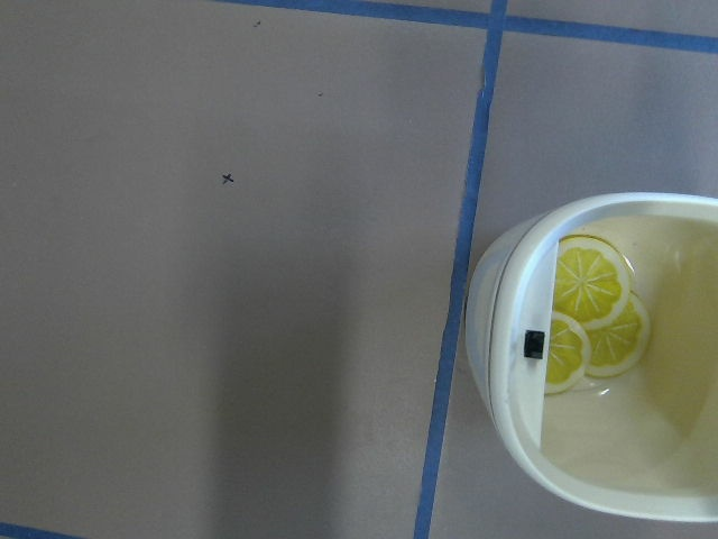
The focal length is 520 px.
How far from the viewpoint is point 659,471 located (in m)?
0.258

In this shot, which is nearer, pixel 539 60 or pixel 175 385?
pixel 539 60

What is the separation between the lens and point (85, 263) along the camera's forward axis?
14.52 inches

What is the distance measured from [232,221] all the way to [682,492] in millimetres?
296

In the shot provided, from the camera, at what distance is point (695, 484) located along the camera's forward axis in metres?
0.239

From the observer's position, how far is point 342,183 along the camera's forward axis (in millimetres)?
353

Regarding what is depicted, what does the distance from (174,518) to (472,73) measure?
37.2 centimetres

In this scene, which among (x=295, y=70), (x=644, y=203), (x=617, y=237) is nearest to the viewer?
(x=644, y=203)

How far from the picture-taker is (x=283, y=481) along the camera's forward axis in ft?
1.192

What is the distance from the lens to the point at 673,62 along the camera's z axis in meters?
0.335

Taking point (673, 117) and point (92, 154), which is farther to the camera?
point (92, 154)

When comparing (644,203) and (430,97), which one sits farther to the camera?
(430,97)

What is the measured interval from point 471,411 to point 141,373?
0.762 ft

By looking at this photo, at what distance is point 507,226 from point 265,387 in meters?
0.200

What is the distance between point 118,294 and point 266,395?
12.7cm

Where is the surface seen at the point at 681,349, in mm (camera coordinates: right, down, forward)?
(188, 48, 304)

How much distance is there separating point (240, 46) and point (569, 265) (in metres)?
0.264

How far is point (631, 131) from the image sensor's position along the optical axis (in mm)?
338

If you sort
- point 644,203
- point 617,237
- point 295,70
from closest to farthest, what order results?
1. point 644,203
2. point 617,237
3. point 295,70

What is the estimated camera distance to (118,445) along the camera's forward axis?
0.371 meters

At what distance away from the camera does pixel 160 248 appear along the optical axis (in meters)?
0.364

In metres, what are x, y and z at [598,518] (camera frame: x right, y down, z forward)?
(0.160, 0.168, 0.348)

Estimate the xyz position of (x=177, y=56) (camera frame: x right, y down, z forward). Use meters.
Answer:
(-0.127, -0.146, 0.359)
